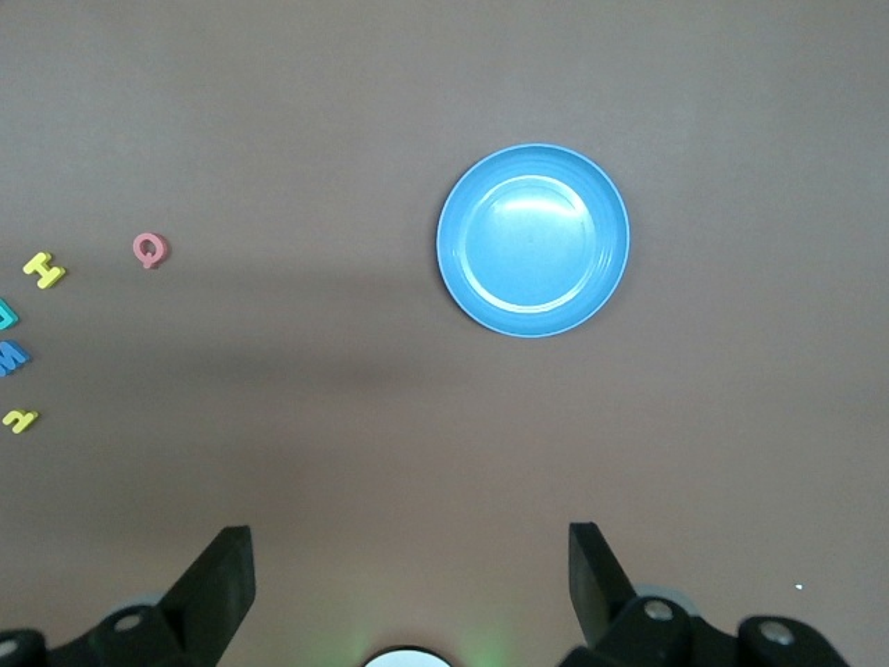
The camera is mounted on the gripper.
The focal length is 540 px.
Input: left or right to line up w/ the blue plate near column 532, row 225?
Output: Right.
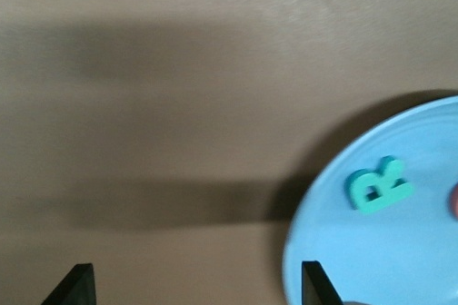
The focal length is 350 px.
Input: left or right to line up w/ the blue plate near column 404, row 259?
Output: Right.
